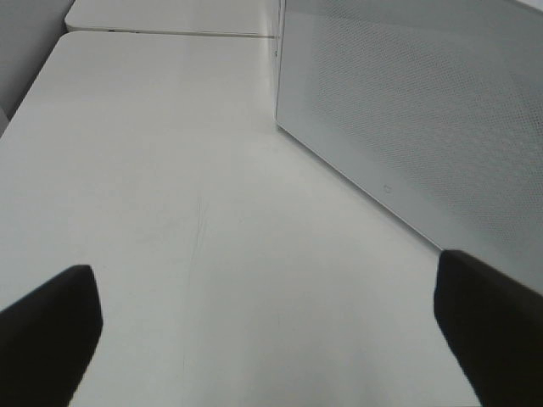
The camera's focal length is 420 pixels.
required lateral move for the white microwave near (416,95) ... Right
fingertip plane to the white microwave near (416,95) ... 26.3 cm
